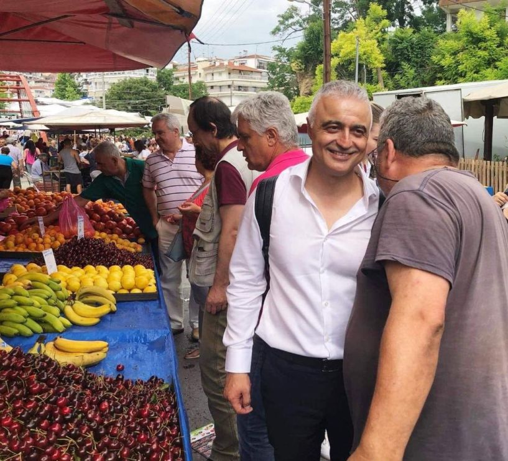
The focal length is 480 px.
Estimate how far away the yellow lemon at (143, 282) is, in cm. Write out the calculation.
Endpoints: (134, 282), (149, 282)
Actual size ≈ 11.3 cm
Size in the image = 149 - 134 = 15 px
Distance = focal length × actual size / size in the image = 480 × 11.3 / 15 = 361.6 cm
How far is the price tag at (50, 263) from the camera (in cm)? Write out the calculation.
Endpoints: (46, 249), (53, 273)
Actual size ≈ 19.3 cm
Size in the image = √((53 - 46)² + (273 - 249)²) = 25 px
Distance = focal length × actual size / size in the image = 480 × 19.3 / 25 = 370.6 cm
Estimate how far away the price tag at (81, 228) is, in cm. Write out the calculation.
Endpoints: (80, 215), (81, 238)
Actual size ≈ 23.6 cm
Size in the image = √((81 - 80)² + (238 - 215)²) = 23 px
Distance = focal length × actual size / size in the image = 480 × 23.6 / 23 = 492.5 cm
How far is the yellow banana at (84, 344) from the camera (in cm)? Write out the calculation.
Endpoints: (53, 343), (107, 348)
Actual size ≈ 30.0 cm
Size in the image = √((107 - 53)² + (348 - 343)²) = 54 px
Distance = focal length × actual size / size in the image = 480 × 30.0 / 54 = 266.7 cm
